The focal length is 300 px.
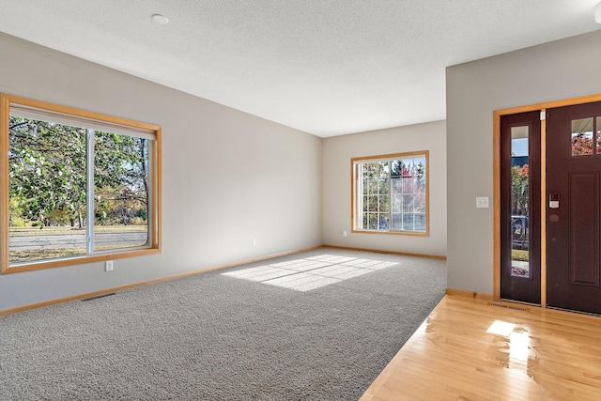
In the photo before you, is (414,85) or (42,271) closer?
(42,271)

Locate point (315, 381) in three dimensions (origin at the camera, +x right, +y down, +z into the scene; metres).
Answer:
(0.09, 1.10, 1.84)

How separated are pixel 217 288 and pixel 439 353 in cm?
267

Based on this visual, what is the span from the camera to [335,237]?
7434 millimetres

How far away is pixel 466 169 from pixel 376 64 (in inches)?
63.4

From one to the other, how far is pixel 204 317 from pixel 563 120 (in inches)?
158

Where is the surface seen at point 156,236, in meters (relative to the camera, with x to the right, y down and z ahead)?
(-2.01, 0.50, 4.23)

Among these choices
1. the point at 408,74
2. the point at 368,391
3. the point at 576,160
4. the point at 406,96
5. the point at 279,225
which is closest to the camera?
the point at 368,391

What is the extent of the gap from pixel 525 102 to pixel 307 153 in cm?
456

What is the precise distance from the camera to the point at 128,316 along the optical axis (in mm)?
2922

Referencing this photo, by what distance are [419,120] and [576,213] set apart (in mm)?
3530

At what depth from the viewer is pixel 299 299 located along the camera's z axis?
3.45 meters

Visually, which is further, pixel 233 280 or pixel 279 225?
pixel 279 225

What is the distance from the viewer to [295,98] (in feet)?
15.6

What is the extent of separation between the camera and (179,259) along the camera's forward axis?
448 centimetres

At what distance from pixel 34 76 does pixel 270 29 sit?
8.32 feet

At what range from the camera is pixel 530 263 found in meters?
3.16

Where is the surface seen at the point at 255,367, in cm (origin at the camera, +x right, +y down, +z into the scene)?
(-29, 110, 199)

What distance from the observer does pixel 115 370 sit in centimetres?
197

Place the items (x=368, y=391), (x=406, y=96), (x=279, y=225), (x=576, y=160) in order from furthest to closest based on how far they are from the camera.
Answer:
(x=279, y=225)
(x=406, y=96)
(x=576, y=160)
(x=368, y=391)

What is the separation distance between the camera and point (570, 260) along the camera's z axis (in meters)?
2.96

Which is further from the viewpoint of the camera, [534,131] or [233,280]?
[233,280]

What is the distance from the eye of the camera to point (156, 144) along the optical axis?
424cm
